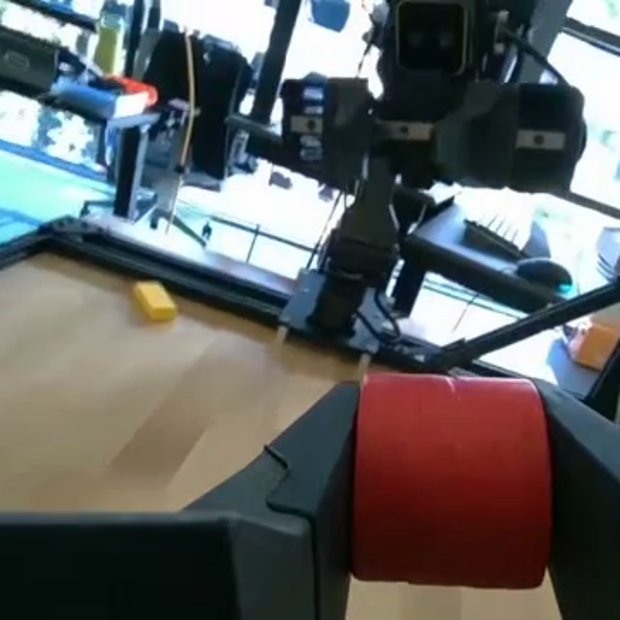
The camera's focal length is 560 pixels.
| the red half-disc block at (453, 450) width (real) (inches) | 1.2 |
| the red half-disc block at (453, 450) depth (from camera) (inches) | 3.3 |
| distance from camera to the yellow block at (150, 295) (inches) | 25.6 |
